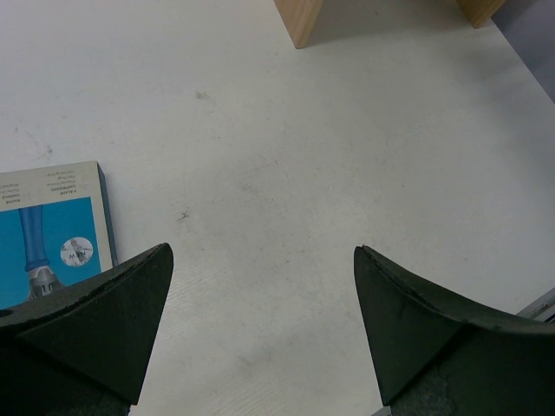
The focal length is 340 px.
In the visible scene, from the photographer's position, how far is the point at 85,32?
0.444m

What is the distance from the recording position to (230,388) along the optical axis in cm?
34.7

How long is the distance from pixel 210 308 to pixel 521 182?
52.2 centimetres

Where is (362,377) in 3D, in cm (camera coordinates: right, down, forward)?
(9.7, 18.7, 38.2)

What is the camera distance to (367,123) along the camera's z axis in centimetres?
50.6

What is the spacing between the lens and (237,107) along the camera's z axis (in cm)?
46.1

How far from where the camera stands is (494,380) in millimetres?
56

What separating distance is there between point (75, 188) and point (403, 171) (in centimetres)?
41.8

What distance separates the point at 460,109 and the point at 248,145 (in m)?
0.375

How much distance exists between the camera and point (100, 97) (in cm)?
41.8

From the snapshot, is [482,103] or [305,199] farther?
[482,103]

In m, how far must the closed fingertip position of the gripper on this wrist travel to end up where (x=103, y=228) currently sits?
0.250

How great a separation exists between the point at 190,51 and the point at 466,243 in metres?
0.473

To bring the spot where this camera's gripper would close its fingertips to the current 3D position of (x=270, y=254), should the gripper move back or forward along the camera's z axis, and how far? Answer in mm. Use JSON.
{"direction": "forward", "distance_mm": 255}

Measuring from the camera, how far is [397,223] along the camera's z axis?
461 millimetres

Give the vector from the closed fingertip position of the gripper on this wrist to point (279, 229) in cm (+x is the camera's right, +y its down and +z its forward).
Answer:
(1.0, 0.4, 26.8)

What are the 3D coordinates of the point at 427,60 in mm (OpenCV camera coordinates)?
(264, -263, 586)

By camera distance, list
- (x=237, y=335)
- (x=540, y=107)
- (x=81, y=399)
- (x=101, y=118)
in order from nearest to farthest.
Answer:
(x=81, y=399) → (x=237, y=335) → (x=101, y=118) → (x=540, y=107)

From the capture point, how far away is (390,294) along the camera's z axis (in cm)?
10.2

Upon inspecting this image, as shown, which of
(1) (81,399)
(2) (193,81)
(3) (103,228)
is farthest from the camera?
(2) (193,81)

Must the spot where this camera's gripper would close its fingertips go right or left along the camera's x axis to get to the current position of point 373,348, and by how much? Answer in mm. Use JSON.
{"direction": "right", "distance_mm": 40}

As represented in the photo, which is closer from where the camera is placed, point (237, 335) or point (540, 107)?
point (237, 335)

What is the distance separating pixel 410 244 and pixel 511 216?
19.2 cm

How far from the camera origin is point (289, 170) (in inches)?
17.64

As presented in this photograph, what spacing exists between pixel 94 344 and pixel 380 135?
1.596 ft

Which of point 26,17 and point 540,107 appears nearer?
point 26,17

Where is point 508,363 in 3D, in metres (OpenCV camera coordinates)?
(0.036, 0.023, 0.052)
